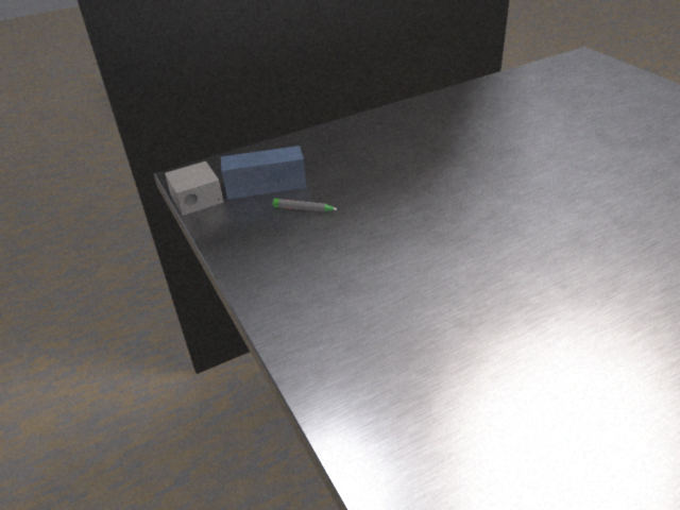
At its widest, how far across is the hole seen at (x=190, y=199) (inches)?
approximately 0.8 inches
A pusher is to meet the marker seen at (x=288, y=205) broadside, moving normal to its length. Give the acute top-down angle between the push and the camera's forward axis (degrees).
approximately 14 degrees
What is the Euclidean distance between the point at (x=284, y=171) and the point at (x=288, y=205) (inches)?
approximately 2.4 inches
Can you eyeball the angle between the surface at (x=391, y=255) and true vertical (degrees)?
approximately 90 degrees
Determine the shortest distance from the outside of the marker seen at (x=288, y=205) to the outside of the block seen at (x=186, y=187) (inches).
approximately 3.3 inches
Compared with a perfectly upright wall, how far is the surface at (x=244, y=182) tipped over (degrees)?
approximately 0 degrees
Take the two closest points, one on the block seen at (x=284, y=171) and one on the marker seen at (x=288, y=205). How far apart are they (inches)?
approximately 1.3 inches
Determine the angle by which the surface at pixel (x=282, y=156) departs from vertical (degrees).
approximately 89 degrees
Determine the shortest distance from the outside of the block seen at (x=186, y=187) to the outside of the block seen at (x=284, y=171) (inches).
approximately 0.3 inches
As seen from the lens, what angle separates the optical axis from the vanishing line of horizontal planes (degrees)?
approximately 39 degrees
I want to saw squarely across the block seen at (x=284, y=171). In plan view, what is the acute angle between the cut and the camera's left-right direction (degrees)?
approximately 82 degrees
